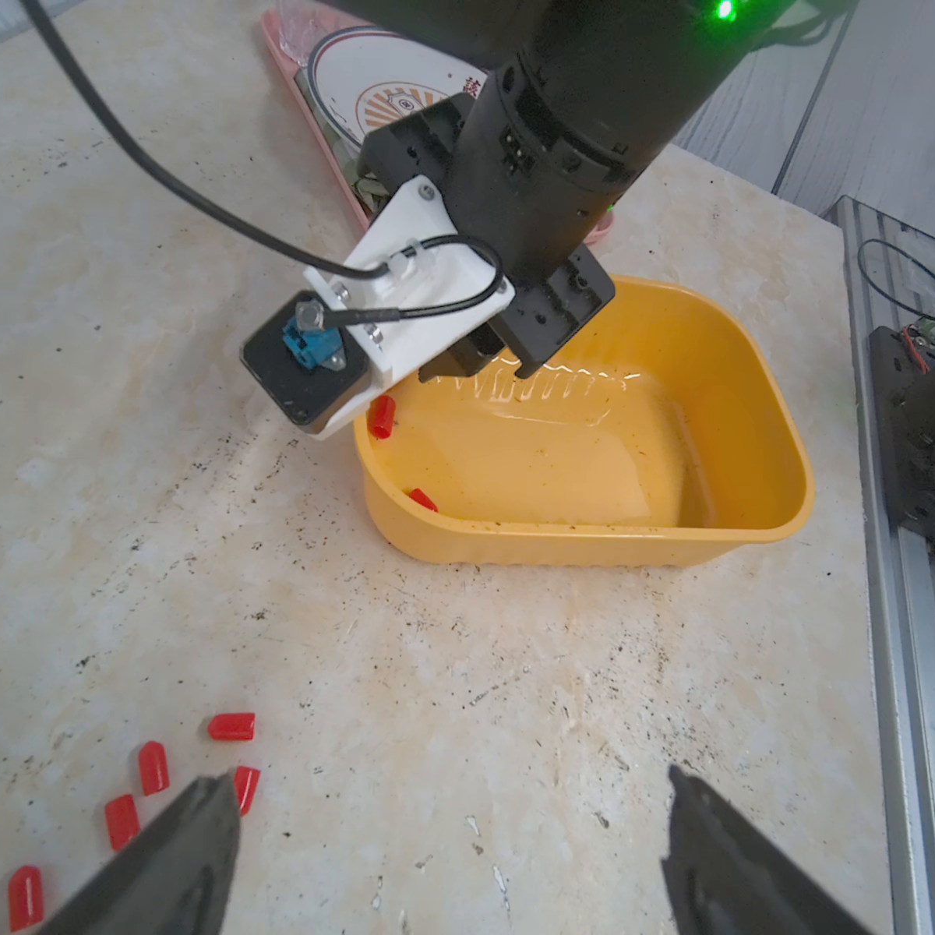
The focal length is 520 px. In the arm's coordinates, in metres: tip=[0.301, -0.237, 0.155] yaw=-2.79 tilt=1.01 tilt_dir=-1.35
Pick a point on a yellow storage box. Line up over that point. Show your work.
Yellow storage box: at (718, 420)
Spot straight below the gripper: (361, 805)
Gap right in the picture: about 0.208 m
Gap up in the picture: about 0.196 m
Picture right, in the arm's axes = (cos(yaw), sin(yaw)) = (cos(-2.79), sin(-2.79)) = (-0.939, -0.344)
Picture up, in the arm's axes = (-sin(yaw), cos(yaw)) = (0.344, -0.939)
Move = gap right * picture right + gap up * picture up = 0.208 * (-0.939, -0.344) + 0.196 * (0.344, -0.939) = (-0.128, -0.256) m
Target = tip + move = (0.301, -0.237) + (-0.128, -0.256) = (0.173, -0.493) m
Length of the move = sqrt((-0.128)^2 + (-0.256)^2) = 0.286 m
Lined up before the move (within 0.02 m)? 0.286 >= 0.02, so no
